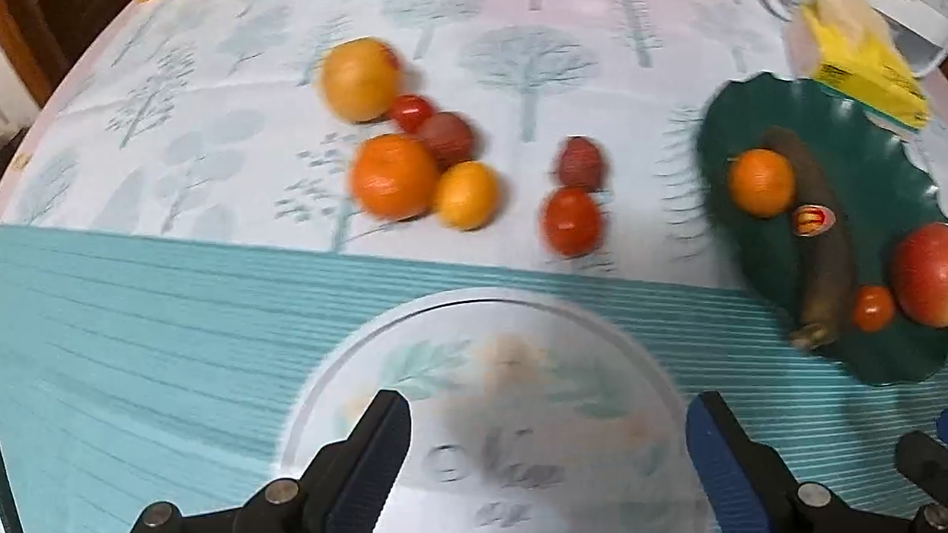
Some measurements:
Operator: Sweeping a vertical line from the image's left edge toward its right, would it reach the red tomato @ (572, 221) before the orange @ (394, 173)?
Robot: no
Operator: With pixel x growing to the right, is the x of the orange @ (394, 173) minus the x of the brown fruit @ (581, 162) negative or positive?
Robot: negative
